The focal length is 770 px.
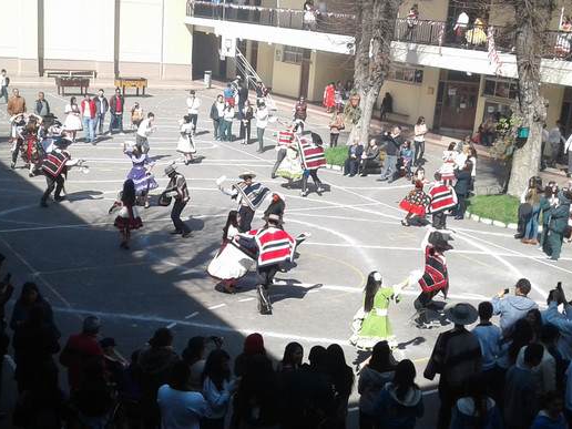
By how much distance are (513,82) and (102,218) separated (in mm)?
18821

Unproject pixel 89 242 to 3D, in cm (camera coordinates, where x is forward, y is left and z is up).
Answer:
(1615, 411, -58)

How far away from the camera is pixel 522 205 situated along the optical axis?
1875 centimetres

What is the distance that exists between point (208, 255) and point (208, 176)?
757 centimetres

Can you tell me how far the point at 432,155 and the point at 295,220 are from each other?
40.8 feet

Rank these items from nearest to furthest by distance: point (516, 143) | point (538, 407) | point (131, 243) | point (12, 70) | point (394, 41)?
point (538, 407) < point (131, 243) < point (516, 143) < point (394, 41) < point (12, 70)

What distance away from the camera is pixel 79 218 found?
700 inches

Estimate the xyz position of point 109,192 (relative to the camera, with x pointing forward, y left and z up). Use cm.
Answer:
(2033, 465, 58)

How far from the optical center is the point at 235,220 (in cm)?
1366

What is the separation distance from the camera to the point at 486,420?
7124 millimetres

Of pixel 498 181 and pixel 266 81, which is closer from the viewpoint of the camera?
pixel 498 181

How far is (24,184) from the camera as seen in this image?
20489mm

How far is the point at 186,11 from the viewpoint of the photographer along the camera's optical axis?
45110mm

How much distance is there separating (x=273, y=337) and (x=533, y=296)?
19.3 feet

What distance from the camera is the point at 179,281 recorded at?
47.0 feet

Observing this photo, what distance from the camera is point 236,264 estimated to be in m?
13.4

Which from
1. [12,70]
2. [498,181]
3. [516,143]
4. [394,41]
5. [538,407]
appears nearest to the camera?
[538,407]

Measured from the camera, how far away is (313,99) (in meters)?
41.6

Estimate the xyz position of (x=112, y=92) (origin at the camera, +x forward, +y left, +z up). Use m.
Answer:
(40.56, 9.10, 6.40)

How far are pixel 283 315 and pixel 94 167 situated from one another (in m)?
12.0

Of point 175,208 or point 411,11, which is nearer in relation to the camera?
point 175,208

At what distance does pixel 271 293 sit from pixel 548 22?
41.0 feet

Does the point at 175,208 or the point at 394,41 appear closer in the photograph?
the point at 175,208
